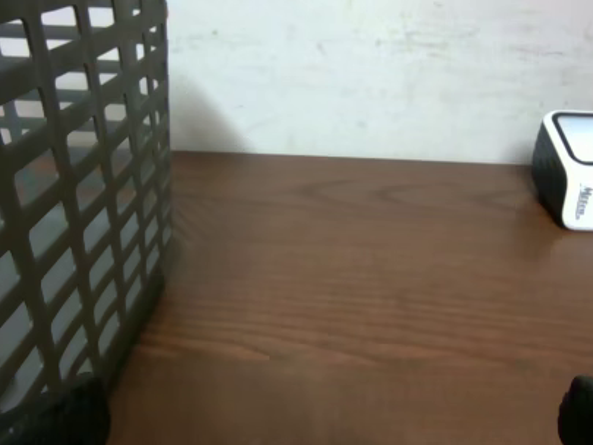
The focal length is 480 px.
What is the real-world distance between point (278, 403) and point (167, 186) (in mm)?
172

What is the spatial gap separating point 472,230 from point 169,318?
0.294 metres

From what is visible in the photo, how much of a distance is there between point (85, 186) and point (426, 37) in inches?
17.13

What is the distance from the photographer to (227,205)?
508 mm

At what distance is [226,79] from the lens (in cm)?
58.3

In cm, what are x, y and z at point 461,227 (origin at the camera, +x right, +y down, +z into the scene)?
(16.6, 0.5, 46.7)

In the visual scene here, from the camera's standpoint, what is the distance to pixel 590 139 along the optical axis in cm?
47.1

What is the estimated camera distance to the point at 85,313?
0.244 m

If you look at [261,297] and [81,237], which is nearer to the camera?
[81,237]

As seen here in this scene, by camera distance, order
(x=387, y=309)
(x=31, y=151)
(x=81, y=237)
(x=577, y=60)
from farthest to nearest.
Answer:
(x=577, y=60) > (x=387, y=309) > (x=81, y=237) > (x=31, y=151)

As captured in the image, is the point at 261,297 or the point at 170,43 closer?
the point at 261,297

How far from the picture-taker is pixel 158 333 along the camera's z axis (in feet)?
1.137

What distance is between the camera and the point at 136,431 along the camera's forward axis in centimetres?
27.7

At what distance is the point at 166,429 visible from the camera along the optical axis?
277 millimetres

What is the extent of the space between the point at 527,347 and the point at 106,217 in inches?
11.41

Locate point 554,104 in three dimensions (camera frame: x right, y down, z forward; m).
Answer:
(0.314, -0.144, 0.558)

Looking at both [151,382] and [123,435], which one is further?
[151,382]

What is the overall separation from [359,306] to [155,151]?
0.186m

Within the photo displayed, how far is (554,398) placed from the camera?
0.288m

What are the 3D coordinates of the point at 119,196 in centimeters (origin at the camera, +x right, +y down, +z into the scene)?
(-9.7, -1.4, 26.8)

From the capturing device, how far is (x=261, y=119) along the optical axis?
0.603 m

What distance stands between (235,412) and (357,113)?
1.336 feet

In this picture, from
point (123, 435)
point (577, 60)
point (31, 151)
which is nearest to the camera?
point (31, 151)
